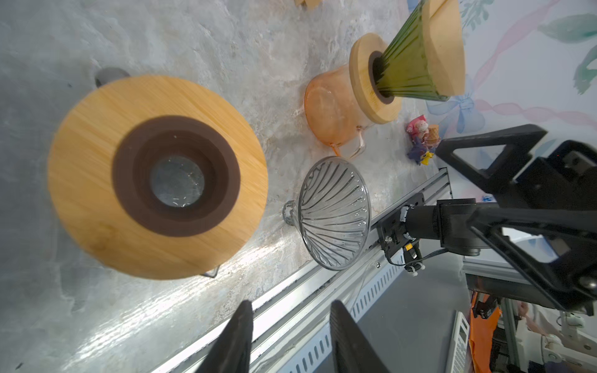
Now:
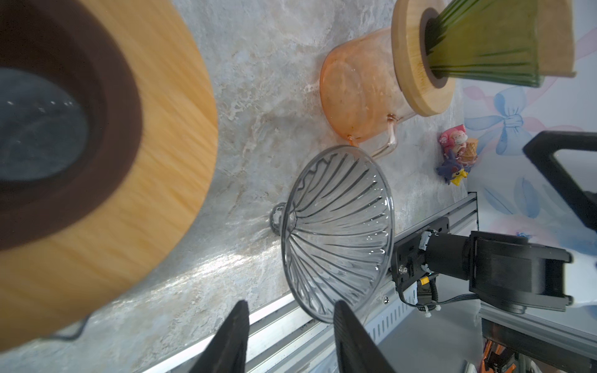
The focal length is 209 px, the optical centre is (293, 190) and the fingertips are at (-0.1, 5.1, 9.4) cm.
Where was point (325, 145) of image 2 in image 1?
[314, 153]
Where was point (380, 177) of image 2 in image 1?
[356, 172]
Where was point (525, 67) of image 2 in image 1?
[432, 93]
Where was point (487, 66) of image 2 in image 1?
[412, 92]
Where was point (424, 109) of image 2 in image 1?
[380, 120]
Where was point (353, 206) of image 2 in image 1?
[340, 195]
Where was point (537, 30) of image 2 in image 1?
[431, 75]
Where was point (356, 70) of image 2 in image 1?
[330, 89]
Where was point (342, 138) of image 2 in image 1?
[326, 145]
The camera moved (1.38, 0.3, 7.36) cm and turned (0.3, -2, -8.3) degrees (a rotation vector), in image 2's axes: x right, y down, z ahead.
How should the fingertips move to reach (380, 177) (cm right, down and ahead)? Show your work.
Same point in image 1: (356, 172)
Lens distortion: small, but non-square pixels can throw off triangulation
Estimated depth ~ 16.4 cm
Right of the camera = (x - centre x) * depth / focal length = (380 - 293) * 16.4 / 209 = 6.8 cm
Down from the camera = (y - centre y) * depth / focal length = (177 - 190) * 16.4 / 209 = -1.0 cm
Offset = (right, down, depth) - fingertips = (6.8, -1.0, 16.4) - (-0.1, 5.1, 9.4) = (6.9, -6.1, 7.0) cm
Would closing now pinch that exact spot? no
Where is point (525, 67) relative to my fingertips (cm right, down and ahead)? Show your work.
Same point in image 1: (432, 93)
Lens distortion: small
Corrected for the turn = (432, 93) rotated by (-0.3, 2, 8.3) degrees = (455, 114)
Disparity in x = 455 - 525 = -70 px
Pixels from centre = 455 - 293 = 162 px
Depth = (focal length * move right - pixels from centre * move ahead) / disparity = (209 * 1.38 - 162 * 7.36) / (-70) = (288.42 - 1192.32) / (-70) = -903.9 / (-70) = 12.9 cm
Right of the camera ~ 14.3 cm
Down from the camera ~ -7.1 cm
Offset = (right, down, depth) - fingertips = (14.3, -7.1, 12.9) - (-0.1, 5.1, 9.4) = (14.4, -12.2, 3.5) cm
Would closing now pinch that exact spot? no
